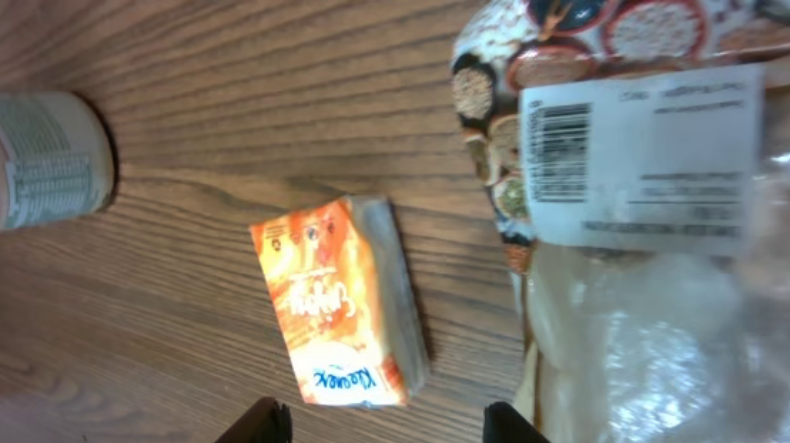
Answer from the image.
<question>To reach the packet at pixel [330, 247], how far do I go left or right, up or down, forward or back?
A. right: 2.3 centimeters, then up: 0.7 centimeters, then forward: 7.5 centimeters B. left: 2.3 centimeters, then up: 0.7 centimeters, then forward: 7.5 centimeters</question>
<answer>B</answer>
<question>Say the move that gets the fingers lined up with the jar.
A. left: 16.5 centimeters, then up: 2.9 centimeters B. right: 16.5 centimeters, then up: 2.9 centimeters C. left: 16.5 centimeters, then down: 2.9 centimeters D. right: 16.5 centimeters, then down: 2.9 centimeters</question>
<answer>A</answer>
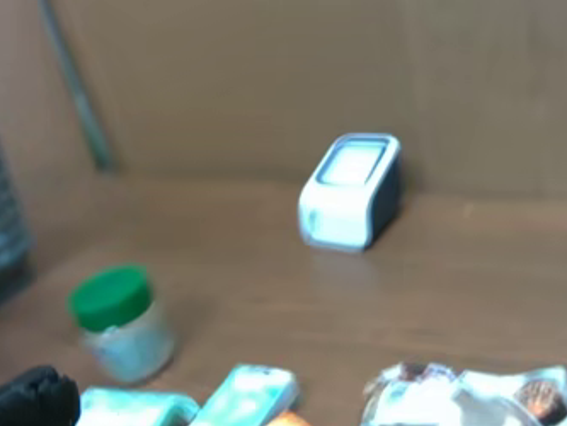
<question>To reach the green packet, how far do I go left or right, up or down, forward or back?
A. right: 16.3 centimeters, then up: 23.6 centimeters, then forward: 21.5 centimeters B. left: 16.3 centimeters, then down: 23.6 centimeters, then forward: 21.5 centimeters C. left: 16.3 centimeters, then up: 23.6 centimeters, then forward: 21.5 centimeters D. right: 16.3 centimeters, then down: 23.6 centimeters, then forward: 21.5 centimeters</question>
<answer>B</answer>
